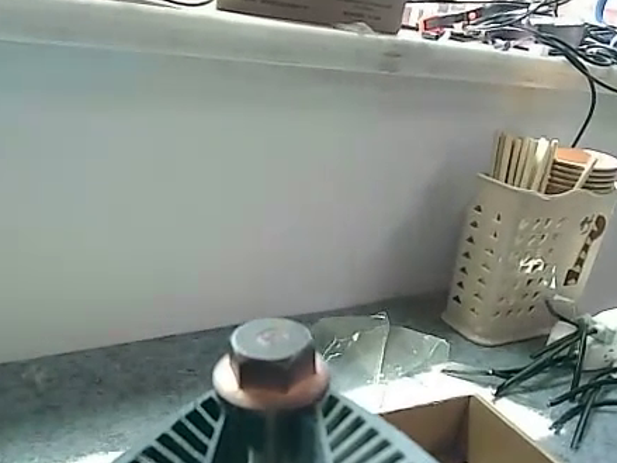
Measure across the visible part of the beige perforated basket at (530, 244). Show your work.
Physical span ≈ 15.4 cm
Edges: (499, 344), (547, 196)
Span in the image = sqrt((547 - 499)^2 + (344 - 196)^2) = 156 px
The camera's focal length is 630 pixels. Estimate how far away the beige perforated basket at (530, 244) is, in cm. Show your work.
Distance = focal length * physical span / span in the image = 630 * 15.4 / 156 = 62.2 cm
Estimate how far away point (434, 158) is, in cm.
63.8
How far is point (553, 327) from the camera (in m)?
0.66
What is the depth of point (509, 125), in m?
0.67
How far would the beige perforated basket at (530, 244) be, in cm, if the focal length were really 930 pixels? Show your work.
Distance = focal length * physical span / span in the image = 930 * 15.4 / 156 = 91.8 cm
